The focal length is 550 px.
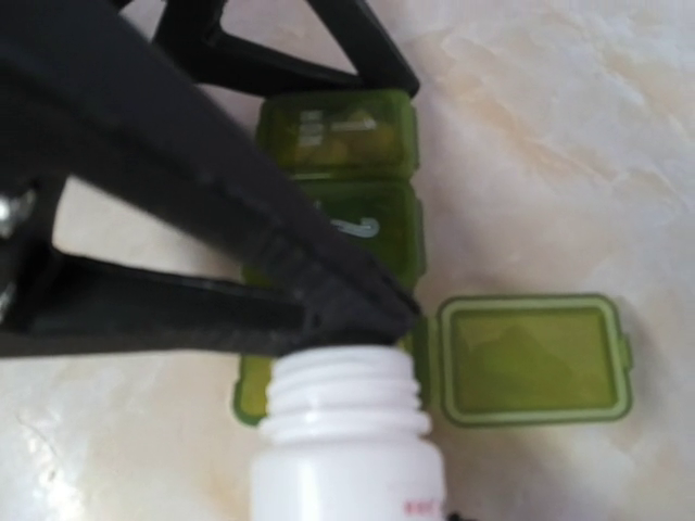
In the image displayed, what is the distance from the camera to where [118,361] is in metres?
0.14

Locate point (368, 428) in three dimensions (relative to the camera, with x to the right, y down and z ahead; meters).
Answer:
(0.004, 0.025, 0.082)

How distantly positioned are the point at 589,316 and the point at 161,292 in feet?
0.29

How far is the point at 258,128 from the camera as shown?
0.14 meters

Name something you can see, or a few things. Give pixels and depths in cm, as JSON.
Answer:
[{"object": "white bottle", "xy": [348, 456], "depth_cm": 7.8}, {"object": "containers", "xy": [348, 147], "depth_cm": 13.6}]

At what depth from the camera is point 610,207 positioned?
0.15 meters

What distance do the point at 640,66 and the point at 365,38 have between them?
0.10m

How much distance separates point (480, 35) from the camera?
18.3cm

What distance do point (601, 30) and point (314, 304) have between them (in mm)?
162

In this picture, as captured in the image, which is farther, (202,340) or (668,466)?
(668,466)

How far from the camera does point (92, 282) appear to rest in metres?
0.09

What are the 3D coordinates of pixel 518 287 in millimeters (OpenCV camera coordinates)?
(46, 7, 141)

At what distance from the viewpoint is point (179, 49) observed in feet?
0.49

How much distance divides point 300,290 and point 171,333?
0.02 m

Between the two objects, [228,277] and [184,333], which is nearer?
[184,333]

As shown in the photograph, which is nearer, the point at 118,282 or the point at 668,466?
the point at 118,282

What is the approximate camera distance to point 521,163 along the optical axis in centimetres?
15.8

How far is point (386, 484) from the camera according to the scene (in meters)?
0.08
